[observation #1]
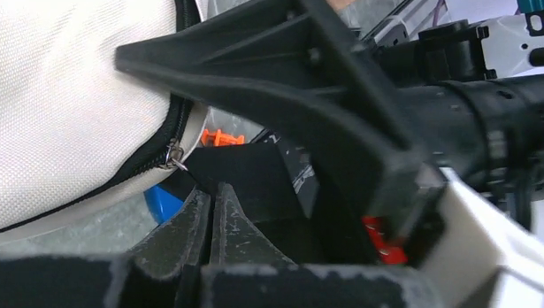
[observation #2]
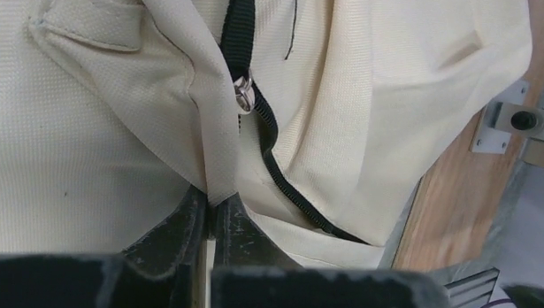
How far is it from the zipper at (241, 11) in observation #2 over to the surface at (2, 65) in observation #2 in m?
approx. 0.074 m
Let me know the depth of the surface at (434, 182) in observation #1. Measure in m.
approx. 0.107 m
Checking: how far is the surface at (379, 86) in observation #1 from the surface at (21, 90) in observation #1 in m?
approx. 0.133 m
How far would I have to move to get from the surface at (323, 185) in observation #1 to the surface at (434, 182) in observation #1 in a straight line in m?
approx. 0.063 m
